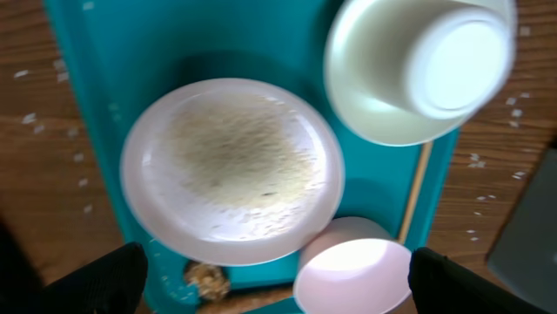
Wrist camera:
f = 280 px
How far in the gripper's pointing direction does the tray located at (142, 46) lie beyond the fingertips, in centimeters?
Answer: 15.2
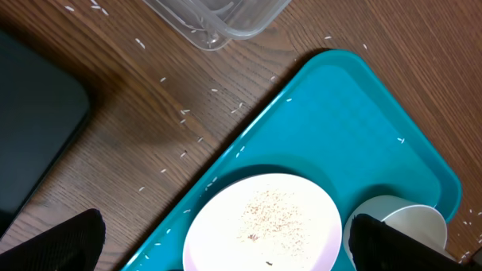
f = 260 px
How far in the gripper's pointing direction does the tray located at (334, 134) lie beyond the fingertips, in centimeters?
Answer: 19.5
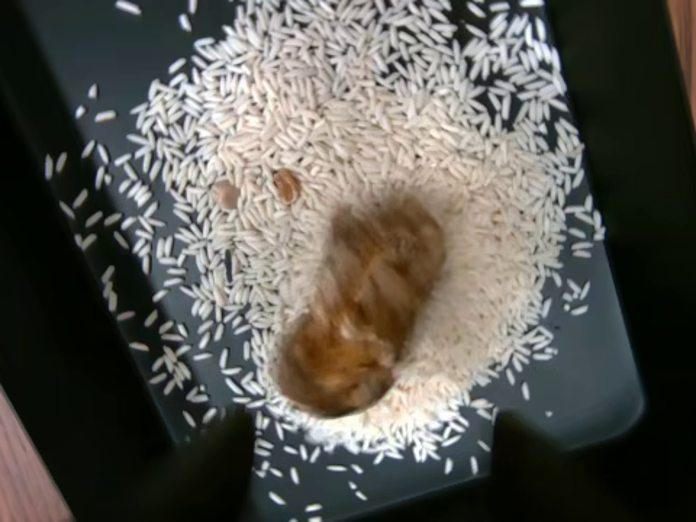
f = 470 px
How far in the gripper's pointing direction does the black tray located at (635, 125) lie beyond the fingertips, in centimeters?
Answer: 6.0
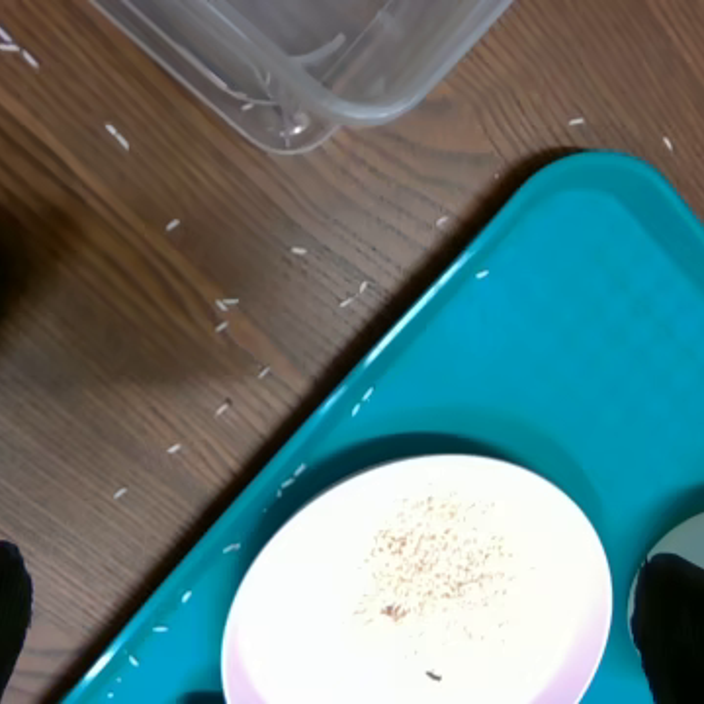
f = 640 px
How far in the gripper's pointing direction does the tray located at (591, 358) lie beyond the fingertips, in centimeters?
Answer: 19.5
